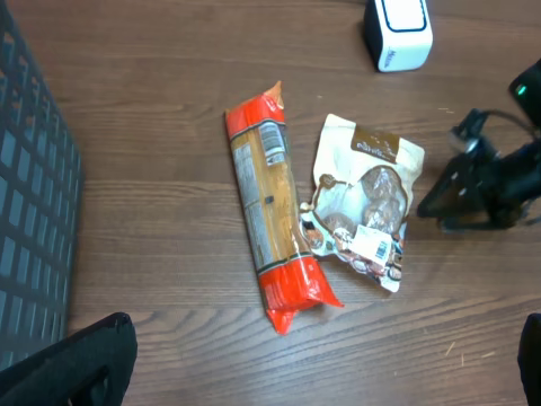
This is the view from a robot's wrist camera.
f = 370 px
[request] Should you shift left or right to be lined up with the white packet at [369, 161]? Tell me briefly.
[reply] Right.
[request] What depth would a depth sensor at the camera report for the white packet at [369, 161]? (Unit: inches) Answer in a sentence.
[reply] It's about 19.8 in away.
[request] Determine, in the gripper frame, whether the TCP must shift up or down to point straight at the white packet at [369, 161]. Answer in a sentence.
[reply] The gripper should go down.
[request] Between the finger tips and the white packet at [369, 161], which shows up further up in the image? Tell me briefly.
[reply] The white packet at [369, 161] is further up in the image.
